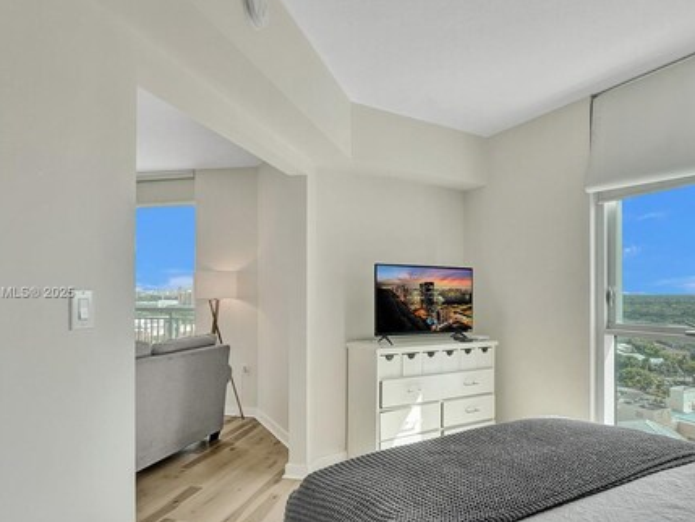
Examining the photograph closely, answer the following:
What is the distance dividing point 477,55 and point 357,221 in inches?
56.6

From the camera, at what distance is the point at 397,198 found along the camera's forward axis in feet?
12.3

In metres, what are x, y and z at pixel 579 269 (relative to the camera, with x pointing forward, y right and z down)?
(3.02, 1.56, 0.06)

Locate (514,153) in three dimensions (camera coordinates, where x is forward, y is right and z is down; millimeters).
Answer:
(3565, 1297, -825)

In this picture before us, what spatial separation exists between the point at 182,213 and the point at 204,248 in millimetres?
571

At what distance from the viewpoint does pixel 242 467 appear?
131 inches

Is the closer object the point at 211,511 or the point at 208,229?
the point at 211,511

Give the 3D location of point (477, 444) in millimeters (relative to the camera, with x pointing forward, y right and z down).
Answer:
(1606, 470, 666)

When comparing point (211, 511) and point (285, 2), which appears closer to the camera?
point (285, 2)

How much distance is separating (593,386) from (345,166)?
88.6 inches

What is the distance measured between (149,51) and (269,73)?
47 centimetres

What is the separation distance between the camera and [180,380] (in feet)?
11.5

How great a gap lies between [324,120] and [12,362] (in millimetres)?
1926

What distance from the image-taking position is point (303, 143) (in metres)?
2.88

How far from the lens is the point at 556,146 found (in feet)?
10.6

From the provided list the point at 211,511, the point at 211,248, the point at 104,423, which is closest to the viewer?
the point at 104,423

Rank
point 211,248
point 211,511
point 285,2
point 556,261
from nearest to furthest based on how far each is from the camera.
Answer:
1. point 285,2
2. point 211,511
3. point 556,261
4. point 211,248

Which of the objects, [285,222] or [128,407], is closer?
[128,407]

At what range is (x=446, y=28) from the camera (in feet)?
7.62

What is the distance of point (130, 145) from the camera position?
1.67 metres

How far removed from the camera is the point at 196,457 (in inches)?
141

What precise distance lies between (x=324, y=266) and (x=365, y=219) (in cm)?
52

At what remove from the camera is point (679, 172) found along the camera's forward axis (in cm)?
245
